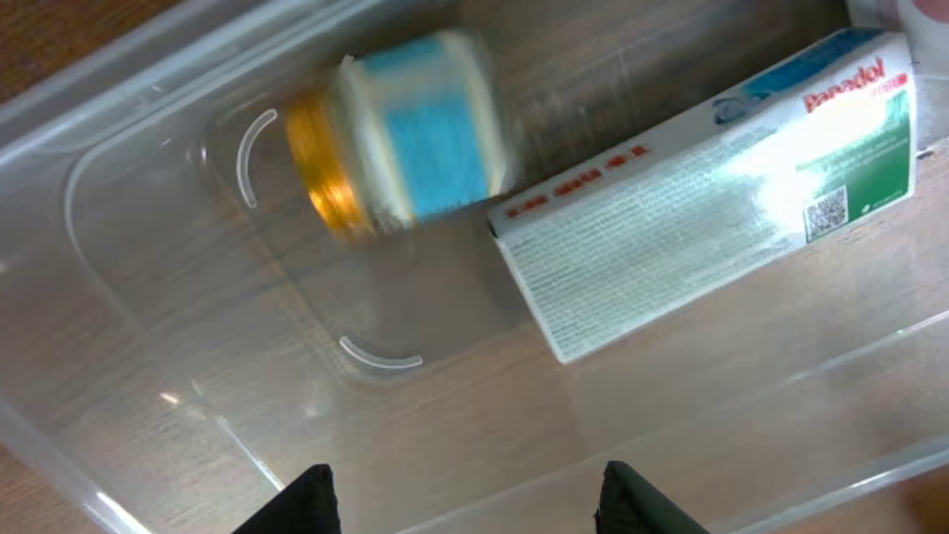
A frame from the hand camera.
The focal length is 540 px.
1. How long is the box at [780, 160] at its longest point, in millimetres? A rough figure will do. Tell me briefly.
Physically, the box at [780, 160] is about 118 millimetres in length.
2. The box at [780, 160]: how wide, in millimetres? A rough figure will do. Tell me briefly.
In reality, the box at [780, 160] is 53 millimetres wide.
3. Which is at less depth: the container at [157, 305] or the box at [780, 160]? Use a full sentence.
Between the container at [157, 305] and the box at [780, 160], the one that comes first in depth is the box.
